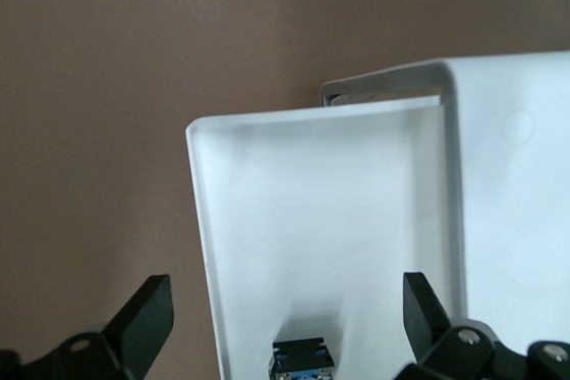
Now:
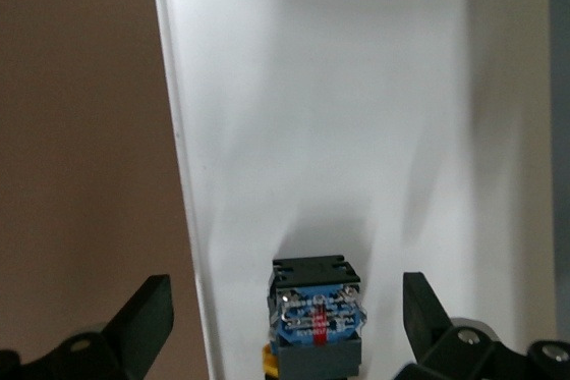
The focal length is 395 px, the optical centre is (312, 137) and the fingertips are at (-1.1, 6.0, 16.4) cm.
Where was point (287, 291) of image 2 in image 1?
[283, 374]
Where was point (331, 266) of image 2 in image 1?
[314, 350]
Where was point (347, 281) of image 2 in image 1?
[324, 366]
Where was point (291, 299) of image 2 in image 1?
[286, 377]
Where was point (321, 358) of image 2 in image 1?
out of view
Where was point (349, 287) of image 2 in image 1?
[326, 369]
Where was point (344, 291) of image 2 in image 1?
[322, 372]
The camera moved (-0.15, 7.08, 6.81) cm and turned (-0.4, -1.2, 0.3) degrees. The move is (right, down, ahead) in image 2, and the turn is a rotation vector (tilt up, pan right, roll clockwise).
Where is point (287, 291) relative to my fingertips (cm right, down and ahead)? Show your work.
Same point in image 1: (283, 374)
Lens distortion: small
Corrected for the turn = (283, 374) rotated by (0.4, 1.2, -0.3) degrees = (293, 370)
Parallax in y = 370 − 291 = 79 px
Pixels from centre = 370 − 137 = 233 px
Depth = (focal length × move down − pixels from centre × move ahead) ÷ parallax = (395 × 7.08 − 233 × 6.81) ÷ 79 = (2796.6 − 1586.73) ÷ 79 = 1209.87 ÷ 79 = 15.3 cm
Right of the camera = (x − centre x) × depth ÷ focal length = (287 − 312) × 15.3 ÷ 395 = -1.0 cm
Down from the camera = (y − centre y) × depth ÷ focal length = (291 − 137) × 15.3 ÷ 395 = 6.0 cm
Offset = (right, down, depth) − fingertips = (-1.0, 6.0, 15.3) − (-1.1, 6.0, 16.4) = (0.1, 0.0, -1.1) cm
Is that point where the fingertips would close? yes
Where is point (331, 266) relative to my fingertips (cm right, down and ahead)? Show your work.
Same point in image 1: (314, 350)
Lens distortion: small
Corrected for the turn = (314, 350) rotated by (0.4, 1.2, -0.3) degrees = (323, 346)
Parallax in y = 346 − 266 = 80 px
Pixels from centre = 346 − 137 = 209 px
Depth = (focal length × move down − pixels from centre × move ahead) ÷ parallax = (395 × 7.08 − 209 × 6.81) ÷ 80 = (2796.6 − 1423.29) ÷ 80 = 1373.31 ÷ 80 = 17.2 cm
Right of the camera = (x − centre x) × depth ÷ focal length = (331 − 312) × 17.2 ÷ 395 = 0.8 cm
Down from the camera = (y − centre y) × depth ÷ focal length = (266 − 137) × 17.2 ÷ 395 = 5.6 cm
Offset = (right, down, depth) − fingertips = (0.8, 5.6, 17.2) − (-1.1, 6.0, 16.4) = (1.9, -0.4, 0.8) cm
Is that point where the fingertips would close? maybe
